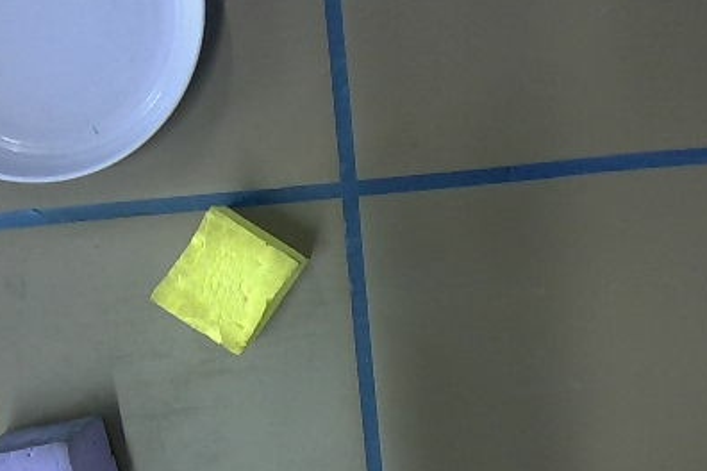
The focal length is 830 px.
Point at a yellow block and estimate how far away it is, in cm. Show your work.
Location: (234, 273)
Opposite edges: (196, 328), (260, 231)
Size in pixels = sqrt((260 - 196)^2 + (328 - 231)^2) = 116 px
True size: about 6.3 cm
Depth = focal length * true size / size in pixels = 830 * 6.3 / 116 = 45.1 cm
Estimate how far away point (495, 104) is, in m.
0.49
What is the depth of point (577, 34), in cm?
48.7
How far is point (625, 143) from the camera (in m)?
0.49
